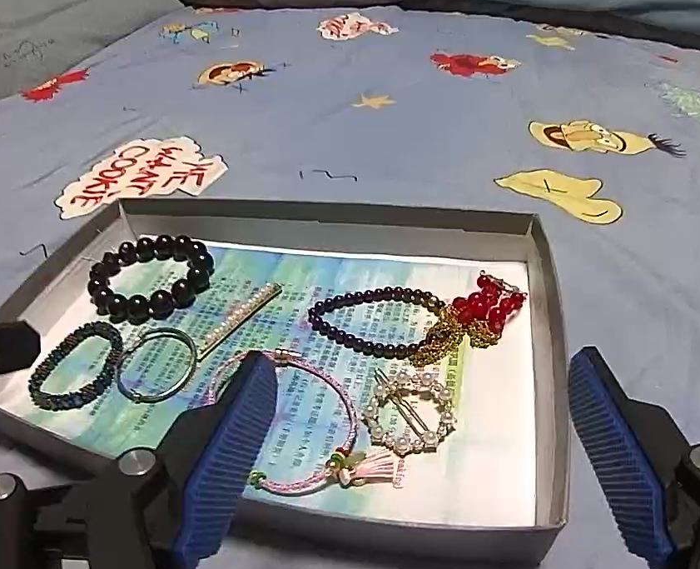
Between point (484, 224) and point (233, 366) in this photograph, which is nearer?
point (233, 366)

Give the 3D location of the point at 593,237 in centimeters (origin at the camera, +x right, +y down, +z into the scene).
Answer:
(16.0, -2.9, 31.2)

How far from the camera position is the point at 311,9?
1.03 m

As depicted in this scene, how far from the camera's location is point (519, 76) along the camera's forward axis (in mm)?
617

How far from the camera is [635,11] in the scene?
2.684 feet

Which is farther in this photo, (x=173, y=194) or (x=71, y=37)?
(x=71, y=37)

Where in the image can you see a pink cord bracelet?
(315, 426)

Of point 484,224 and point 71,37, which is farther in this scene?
point 71,37

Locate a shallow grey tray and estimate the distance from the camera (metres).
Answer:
(552, 283), 0.232 metres

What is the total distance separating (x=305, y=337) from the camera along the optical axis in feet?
0.88

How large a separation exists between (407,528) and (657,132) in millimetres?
498

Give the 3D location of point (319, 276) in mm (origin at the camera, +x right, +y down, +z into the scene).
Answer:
(-19, -5, 308)

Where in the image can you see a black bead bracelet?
(150,277)

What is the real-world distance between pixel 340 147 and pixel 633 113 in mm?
345

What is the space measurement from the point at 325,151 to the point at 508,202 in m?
0.18

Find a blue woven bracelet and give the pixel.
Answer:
(76, 363)

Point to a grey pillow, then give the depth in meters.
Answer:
(24,18), 0.747 meters

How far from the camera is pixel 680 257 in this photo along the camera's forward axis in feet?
0.95

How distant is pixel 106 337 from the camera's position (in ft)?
0.91

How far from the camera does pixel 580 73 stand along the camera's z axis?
627mm

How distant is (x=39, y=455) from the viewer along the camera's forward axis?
206mm

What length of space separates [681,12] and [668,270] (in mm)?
878

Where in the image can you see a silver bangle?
(158, 363)
